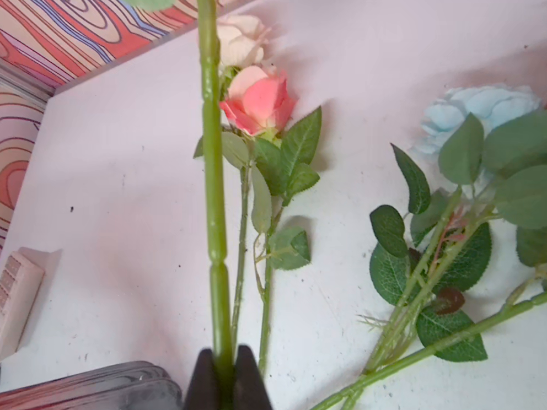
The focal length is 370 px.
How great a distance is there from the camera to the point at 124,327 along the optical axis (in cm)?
40.3

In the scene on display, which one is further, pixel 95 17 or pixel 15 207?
pixel 15 207

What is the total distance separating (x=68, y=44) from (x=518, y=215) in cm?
67.8

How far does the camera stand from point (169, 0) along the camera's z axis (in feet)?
0.271

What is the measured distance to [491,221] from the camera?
0.269m

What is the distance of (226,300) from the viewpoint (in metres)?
0.086

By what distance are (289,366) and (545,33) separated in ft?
0.963

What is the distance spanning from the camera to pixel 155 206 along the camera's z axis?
16.96 inches

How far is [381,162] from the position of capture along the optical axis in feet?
1.024

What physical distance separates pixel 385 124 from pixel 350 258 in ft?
0.354

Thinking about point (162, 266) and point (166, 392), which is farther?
point (162, 266)

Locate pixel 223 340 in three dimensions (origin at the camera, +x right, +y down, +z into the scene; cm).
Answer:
(-1.2, 2.9, 8.9)

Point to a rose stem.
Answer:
(209, 147)

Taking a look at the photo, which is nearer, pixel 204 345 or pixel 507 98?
pixel 507 98

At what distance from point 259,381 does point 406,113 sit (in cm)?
27.4

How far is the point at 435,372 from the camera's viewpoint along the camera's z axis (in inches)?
10.35

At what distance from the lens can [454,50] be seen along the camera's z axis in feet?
1.007

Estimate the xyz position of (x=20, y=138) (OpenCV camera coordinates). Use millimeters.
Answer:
(-527, -128, 690)
